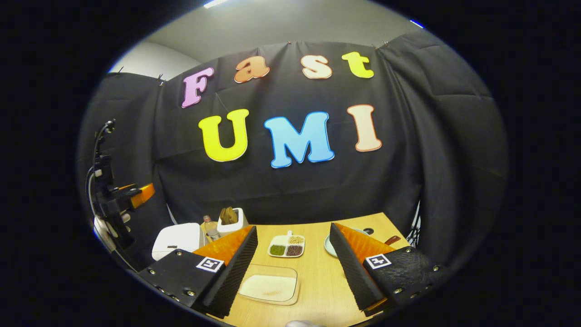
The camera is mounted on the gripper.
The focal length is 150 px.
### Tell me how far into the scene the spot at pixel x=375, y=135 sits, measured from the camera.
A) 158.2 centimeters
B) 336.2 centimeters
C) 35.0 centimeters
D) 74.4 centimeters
D

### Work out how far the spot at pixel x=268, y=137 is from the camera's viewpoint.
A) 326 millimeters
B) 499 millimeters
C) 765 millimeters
C

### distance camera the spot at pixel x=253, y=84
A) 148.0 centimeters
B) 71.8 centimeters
B

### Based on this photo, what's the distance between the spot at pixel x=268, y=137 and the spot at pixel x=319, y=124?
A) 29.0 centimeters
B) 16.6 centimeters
A

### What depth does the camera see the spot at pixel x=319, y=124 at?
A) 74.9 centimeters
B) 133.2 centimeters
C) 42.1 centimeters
A

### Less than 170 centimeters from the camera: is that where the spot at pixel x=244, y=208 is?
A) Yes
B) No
A

